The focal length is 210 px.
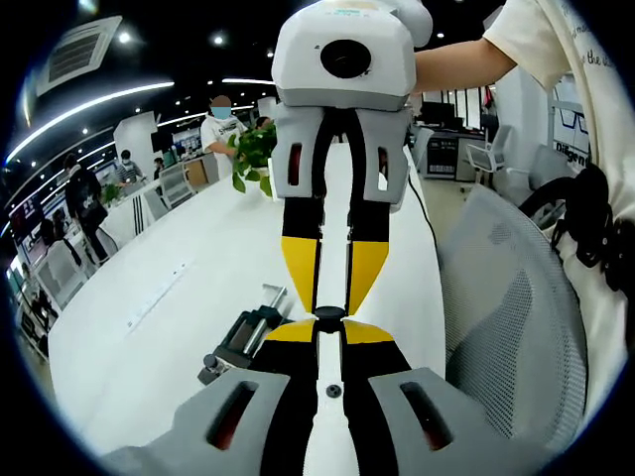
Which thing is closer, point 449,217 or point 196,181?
point 449,217

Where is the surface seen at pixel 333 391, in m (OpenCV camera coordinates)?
(0.009, 0.188, 0.193)

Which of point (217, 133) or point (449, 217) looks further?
point (449, 217)

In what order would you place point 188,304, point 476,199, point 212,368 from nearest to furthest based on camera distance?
point 212,368 → point 476,199 → point 188,304

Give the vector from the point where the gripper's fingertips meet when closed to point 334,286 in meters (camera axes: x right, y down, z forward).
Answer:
(0.012, 0.038, 0.246)

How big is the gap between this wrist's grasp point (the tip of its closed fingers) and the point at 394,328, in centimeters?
19.8

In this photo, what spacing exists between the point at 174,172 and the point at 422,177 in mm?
3636

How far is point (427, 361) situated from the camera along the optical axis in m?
0.212

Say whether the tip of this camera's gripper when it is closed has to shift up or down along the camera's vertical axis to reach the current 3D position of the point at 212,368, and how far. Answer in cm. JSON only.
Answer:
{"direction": "down", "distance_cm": 10.7}

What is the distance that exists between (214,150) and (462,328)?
1678mm

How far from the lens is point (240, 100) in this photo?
4.457 m

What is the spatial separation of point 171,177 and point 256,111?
336.5 cm

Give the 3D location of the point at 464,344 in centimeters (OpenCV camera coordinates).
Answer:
(20.3, 16.6, 22.4)

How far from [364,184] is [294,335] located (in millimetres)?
86

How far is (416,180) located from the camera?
0.753 metres

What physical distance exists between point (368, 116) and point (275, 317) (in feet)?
0.881

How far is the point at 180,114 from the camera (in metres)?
3.918

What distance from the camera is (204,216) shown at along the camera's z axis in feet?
2.461

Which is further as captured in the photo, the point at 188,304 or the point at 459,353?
the point at 188,304

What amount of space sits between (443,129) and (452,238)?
2731 mm

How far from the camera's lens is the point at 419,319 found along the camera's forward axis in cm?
27.3

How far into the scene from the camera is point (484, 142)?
6.559ft

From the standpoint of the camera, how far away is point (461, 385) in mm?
175

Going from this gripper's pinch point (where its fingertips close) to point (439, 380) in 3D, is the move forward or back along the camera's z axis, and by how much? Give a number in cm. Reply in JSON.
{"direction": "back", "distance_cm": 6.9}

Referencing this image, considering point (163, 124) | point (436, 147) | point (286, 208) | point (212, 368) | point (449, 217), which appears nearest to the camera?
point (286, 208)

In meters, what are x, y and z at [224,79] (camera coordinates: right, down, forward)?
(-2.479, -3.709, 3.702)

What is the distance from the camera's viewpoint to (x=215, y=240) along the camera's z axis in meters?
0.566
